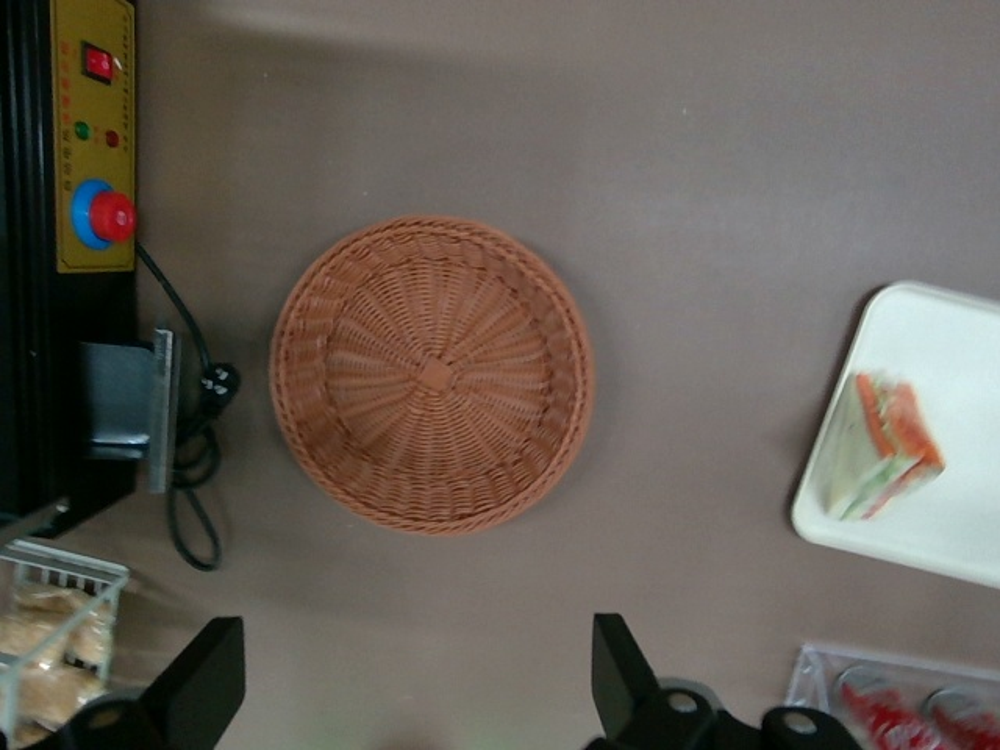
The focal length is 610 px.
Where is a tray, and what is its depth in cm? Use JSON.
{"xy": [932, 336], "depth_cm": 56.9}
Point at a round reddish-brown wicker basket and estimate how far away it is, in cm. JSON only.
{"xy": [432, 360], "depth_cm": 58.0}
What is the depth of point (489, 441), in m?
0.59
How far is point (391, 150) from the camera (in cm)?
55.8
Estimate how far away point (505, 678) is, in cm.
66.3
